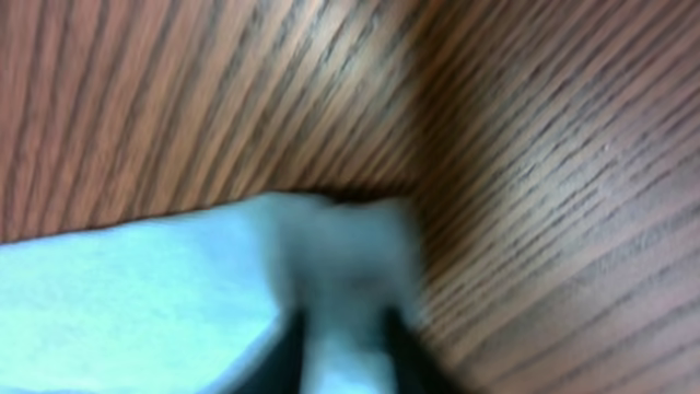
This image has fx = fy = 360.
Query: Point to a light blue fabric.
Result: (x=131, y=296)
